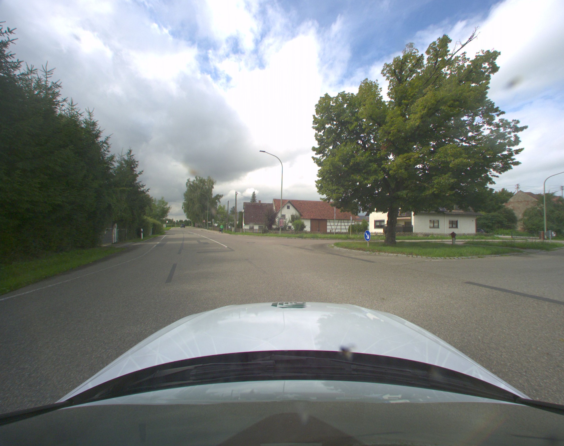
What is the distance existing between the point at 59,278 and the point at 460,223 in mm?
42933

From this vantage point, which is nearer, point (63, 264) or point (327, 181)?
point (63, 264)

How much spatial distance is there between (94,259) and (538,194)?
60.1 meters

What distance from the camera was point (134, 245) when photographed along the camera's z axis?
16.6 m

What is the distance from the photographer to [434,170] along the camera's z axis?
12.5 m

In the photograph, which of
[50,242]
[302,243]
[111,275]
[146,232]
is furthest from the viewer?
[146,232]

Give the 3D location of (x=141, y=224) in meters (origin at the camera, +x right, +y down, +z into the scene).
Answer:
(-15.84, 0.33, 23.21)

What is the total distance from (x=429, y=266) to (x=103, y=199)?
60.7ft

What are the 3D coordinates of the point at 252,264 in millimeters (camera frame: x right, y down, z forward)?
(-1212, 1557, 7720)

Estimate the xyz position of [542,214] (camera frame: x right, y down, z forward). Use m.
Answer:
(44.45, -1.30, 36.57)

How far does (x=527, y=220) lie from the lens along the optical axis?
36308 mm

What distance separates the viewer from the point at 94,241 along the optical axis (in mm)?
13799

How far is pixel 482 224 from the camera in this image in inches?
1561

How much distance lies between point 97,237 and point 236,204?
1156 inches

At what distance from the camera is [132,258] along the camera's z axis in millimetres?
9847

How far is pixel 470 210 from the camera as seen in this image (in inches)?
502

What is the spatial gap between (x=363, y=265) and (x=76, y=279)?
8911 mm

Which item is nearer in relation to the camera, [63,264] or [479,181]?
[63,264]

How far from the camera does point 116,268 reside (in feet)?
24.9

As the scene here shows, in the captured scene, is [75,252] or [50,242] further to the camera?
[75,252]

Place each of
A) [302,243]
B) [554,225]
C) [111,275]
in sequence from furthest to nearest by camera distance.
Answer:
1. [554,225]
2. [302,243]
3. [111,275]

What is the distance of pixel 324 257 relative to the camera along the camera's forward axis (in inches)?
370

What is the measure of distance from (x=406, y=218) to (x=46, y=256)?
1431 inches
